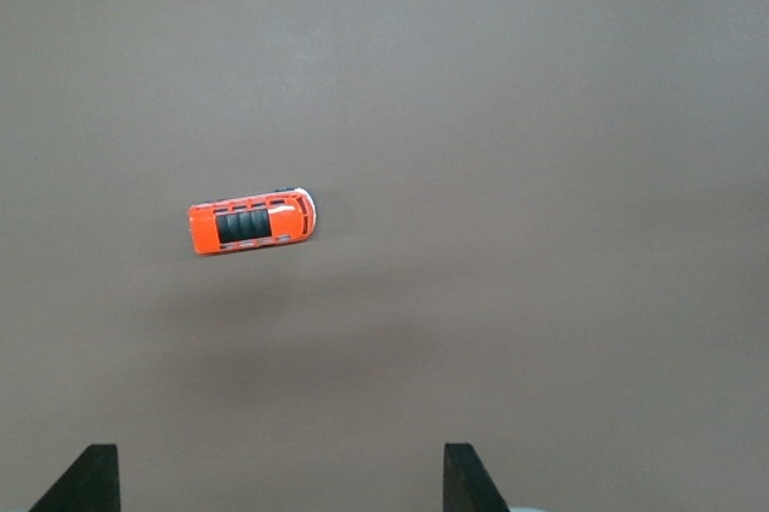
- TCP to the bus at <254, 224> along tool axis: 36.6 cm
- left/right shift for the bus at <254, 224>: left by 5.1 cm
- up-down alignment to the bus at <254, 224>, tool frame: up by 5.0 cm
